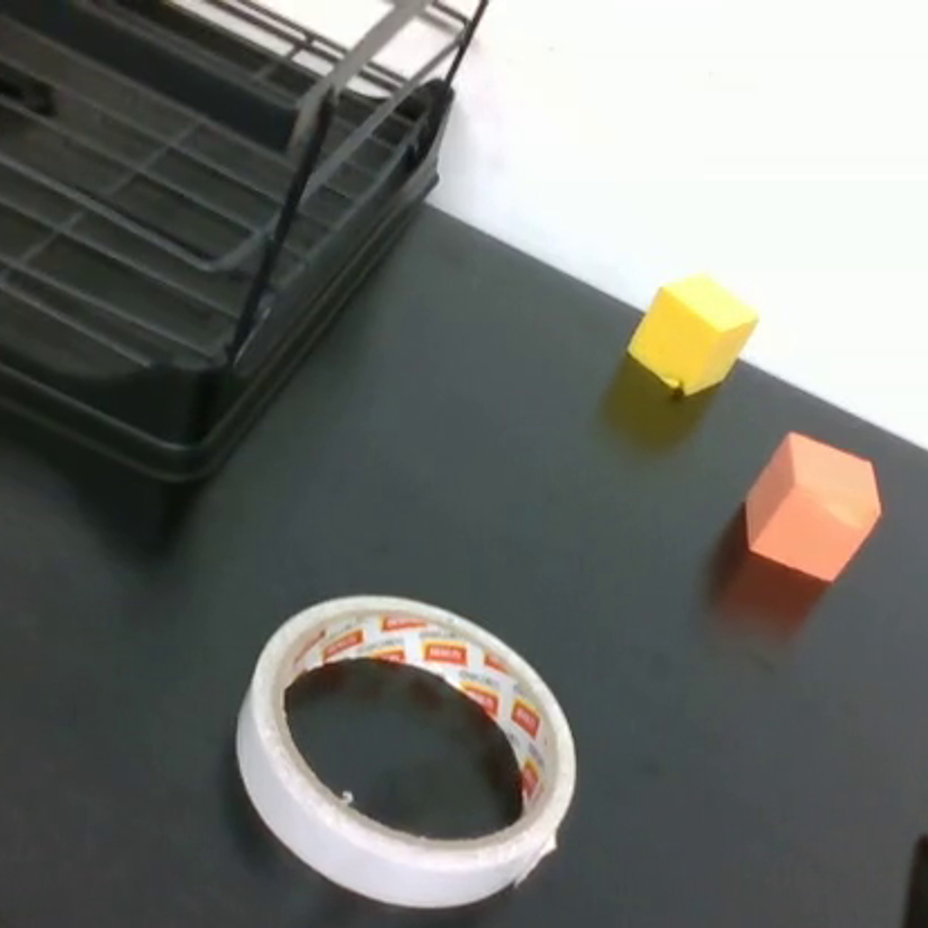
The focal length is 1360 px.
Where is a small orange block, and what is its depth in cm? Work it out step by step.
Pixel: (812, 509)
Endpoints: (790, 565), (837, 448)
Apparent size = sqrt((837 - 790)^2 + (565 - 448)^2) = 126 px
True size: about 5.0 cm
Depth = focal length * true size / apparent size = 1360 * 5.0 / 126 = 54.0 cm
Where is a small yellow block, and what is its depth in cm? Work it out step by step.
Pixel: (691, 335)
Endpoints: (665, 379), (722, 288)
Apparent size = sqrt((722 - 665)^2 + (379 - 288)^2) = 107 px
True size: about 4.7 cm
Depth = focal length * true size / apparent size = 1360 * 4.7 / 107 = 59.7 cm
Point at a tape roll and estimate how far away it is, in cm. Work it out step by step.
Pixel: (388, 864)
Endpoints: (247, 697), (566, 810)
Apparent size = sqrt((566 - 247)^2 + (810 - 697)^2) = 338 px
True size: about 9.2 cm
Depth = focal length * true size / apparent size = 1360 * 9.2 / 338 = 37.0 cm
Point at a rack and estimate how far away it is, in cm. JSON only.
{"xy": [104, 211], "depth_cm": 49.4}
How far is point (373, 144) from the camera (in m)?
0.62
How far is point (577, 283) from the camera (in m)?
0.64
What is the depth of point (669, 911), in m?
0.38
